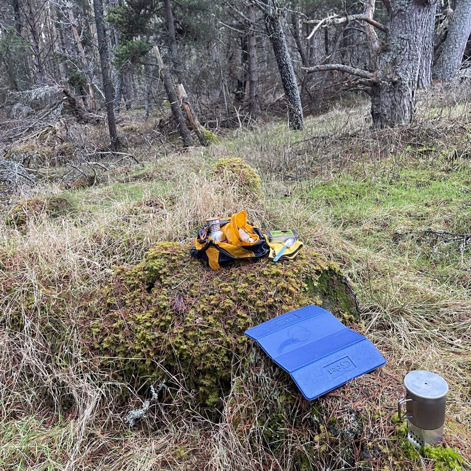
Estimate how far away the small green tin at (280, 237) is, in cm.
253.1
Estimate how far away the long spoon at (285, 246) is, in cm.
246.0
